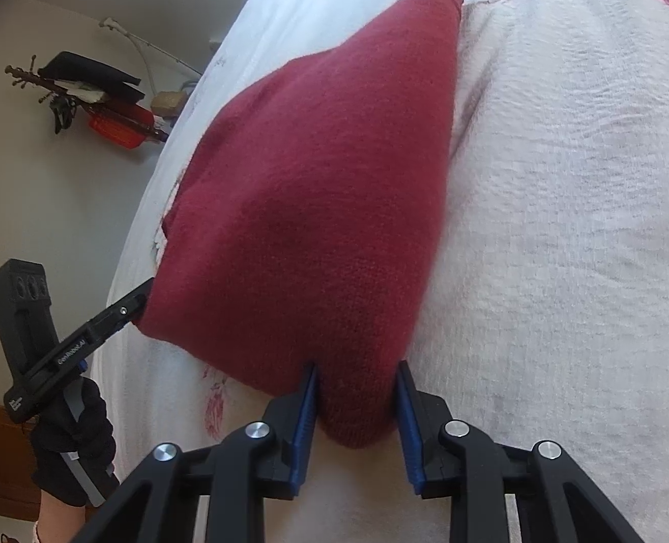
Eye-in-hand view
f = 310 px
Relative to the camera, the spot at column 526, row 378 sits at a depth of 3.5 inches.
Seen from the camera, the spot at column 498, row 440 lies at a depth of 3.5 inches.
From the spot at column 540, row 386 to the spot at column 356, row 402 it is 2.6 inches.
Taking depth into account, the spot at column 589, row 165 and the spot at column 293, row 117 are 5.8 inches apart.
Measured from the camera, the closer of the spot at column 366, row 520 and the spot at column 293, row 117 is the spot at column 366, row 520.
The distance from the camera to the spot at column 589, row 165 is 3.9 inches.
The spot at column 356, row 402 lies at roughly 4.1 inches from the camera.
